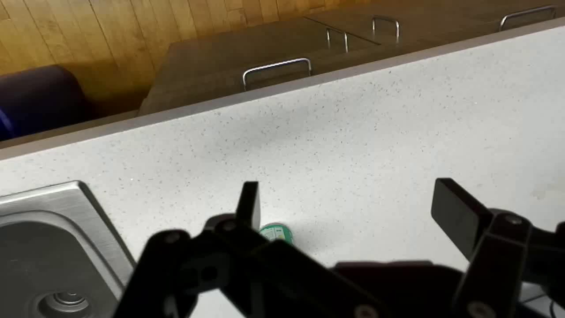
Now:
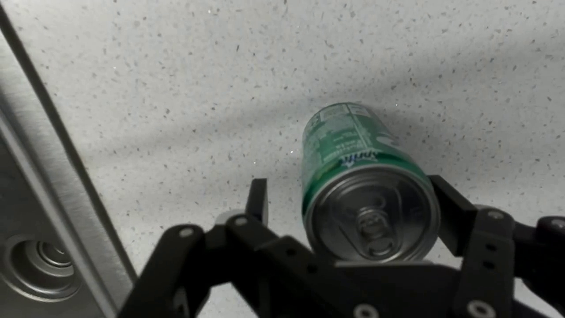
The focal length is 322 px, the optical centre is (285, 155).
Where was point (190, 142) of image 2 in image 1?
hidden
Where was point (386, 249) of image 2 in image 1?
hidden
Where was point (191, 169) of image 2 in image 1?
hidden
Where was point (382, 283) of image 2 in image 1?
on the gripper
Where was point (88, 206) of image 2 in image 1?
hidden
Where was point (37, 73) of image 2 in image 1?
[117, 231]
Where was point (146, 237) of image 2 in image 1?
hidden
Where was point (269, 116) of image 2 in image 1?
hidden
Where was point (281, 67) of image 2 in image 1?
hidden
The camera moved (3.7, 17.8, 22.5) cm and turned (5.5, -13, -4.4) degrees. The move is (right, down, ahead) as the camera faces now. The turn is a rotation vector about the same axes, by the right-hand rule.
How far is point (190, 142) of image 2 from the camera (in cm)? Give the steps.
Same point in image 1: hidden, so can't triangulate
Depth ≈ 22.8 cm
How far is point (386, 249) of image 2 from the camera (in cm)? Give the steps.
Same point in image 1: hidden, so can't triangulate
Depth ≈ 13.6 cm
